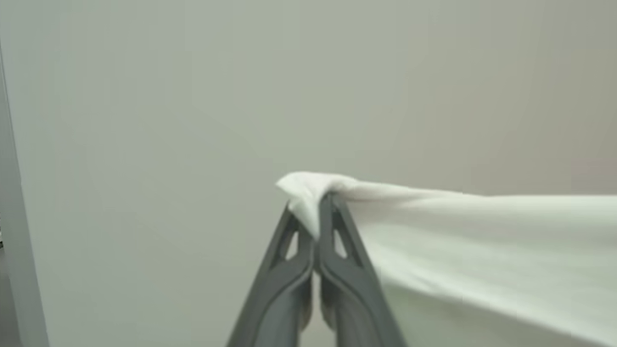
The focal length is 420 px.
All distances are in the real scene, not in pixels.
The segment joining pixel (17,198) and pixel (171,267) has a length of 12.3 centimetres.
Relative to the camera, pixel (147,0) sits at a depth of 26.6 centimetres.
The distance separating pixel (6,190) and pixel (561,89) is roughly 39.2 centimetres.
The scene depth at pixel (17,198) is 29.4 centimetres.
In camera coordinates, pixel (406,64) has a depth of 26.9 centimetres.
